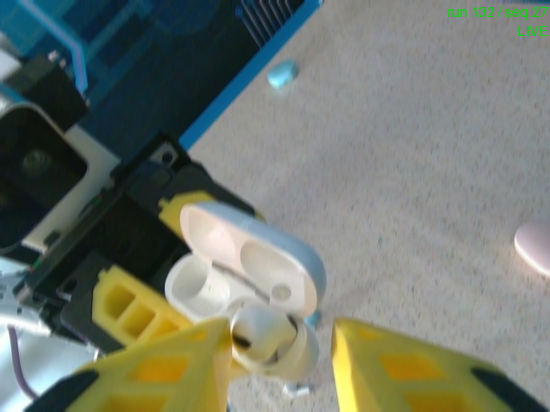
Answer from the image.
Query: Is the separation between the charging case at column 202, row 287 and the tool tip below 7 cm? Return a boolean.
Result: True
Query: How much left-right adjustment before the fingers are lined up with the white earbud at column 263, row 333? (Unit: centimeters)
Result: Left by 0.5 cm
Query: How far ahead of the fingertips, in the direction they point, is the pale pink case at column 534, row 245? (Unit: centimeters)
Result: About 21.1 cm
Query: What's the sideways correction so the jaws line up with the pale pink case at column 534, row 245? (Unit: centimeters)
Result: Right by 25.2 cm
